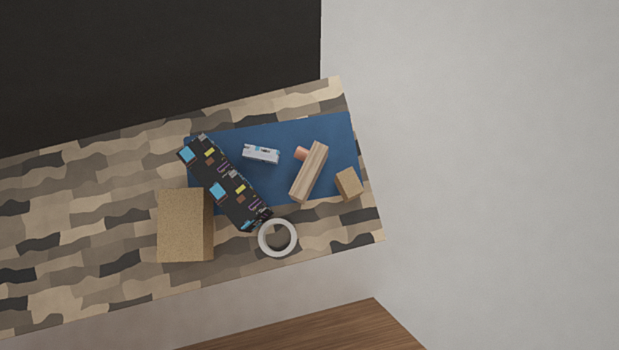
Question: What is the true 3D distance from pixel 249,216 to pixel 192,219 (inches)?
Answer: 7

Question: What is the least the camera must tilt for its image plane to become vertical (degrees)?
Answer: 80

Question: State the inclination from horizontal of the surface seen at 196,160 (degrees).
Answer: 0

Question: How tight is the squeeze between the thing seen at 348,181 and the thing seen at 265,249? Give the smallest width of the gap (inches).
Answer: 6

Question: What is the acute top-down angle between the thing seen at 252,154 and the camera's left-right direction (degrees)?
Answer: 12

